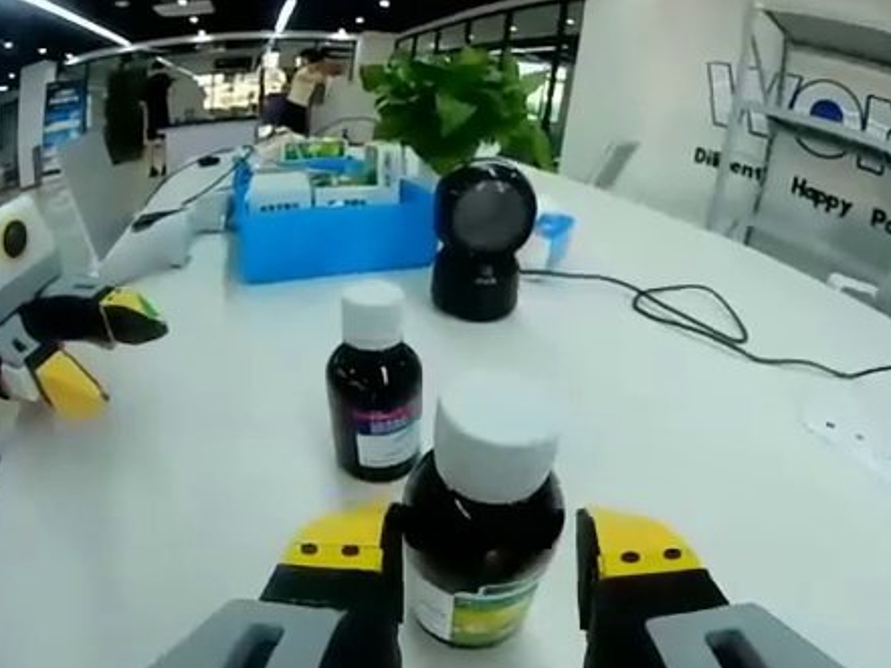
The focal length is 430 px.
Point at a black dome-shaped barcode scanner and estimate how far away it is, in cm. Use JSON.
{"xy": [483, 210], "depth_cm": 34.8}
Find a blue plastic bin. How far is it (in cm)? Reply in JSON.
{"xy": [322, 241], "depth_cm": 40.8}
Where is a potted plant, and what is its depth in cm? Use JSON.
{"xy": [443, 107], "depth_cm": 61.5}
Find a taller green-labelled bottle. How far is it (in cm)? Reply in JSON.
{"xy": [483, 501], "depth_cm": 9.4}
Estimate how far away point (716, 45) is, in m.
2.17
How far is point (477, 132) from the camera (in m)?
0.68
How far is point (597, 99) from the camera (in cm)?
302.8
